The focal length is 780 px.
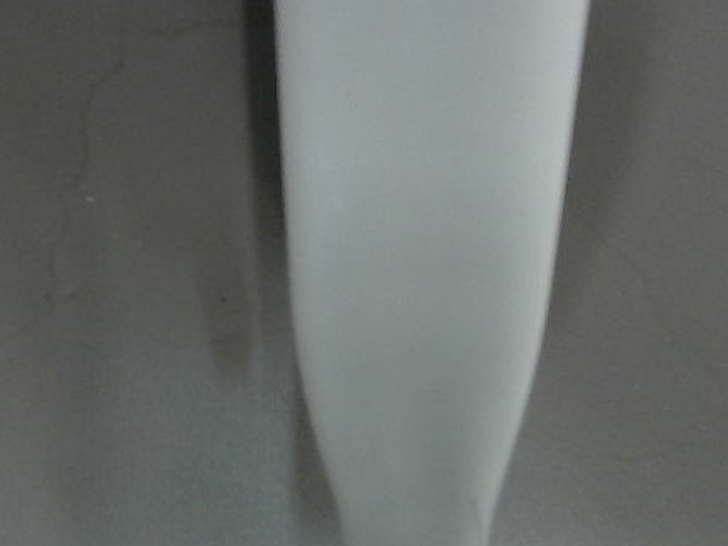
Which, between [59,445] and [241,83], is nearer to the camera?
[241,83]

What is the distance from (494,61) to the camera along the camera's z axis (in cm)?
14.4

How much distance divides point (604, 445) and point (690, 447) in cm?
2.3

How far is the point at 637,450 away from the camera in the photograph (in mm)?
205

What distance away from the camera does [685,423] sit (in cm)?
20.3

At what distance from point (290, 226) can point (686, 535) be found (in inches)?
5.71

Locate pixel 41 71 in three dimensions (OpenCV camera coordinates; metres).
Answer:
(-0.062, -0.039, 0.145)

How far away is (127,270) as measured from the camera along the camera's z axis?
0.546 ft

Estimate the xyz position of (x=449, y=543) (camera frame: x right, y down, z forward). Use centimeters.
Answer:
(1.9, 6.1, 18.2)

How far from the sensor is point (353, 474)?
17.6 centimetres

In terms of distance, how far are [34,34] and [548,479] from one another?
0.161 m

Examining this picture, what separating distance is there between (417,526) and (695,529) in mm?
90

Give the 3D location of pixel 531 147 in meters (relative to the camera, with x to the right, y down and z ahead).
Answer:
(0.033, -0.025, 0.154)

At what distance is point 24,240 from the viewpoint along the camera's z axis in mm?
161

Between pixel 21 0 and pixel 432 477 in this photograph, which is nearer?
pixel 21 0

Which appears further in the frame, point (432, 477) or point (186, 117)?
point (432, 477)

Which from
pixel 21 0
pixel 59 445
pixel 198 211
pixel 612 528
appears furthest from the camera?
pixel 612 528

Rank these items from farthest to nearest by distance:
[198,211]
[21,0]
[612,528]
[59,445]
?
[612,528]
[59,445]
[198,211]
[21,0]

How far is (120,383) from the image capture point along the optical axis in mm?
180

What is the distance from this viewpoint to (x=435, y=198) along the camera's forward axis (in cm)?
15.2

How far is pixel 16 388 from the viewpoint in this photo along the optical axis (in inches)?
6.99

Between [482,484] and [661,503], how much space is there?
0.063 meters

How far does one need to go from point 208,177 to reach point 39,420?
74 millimetres
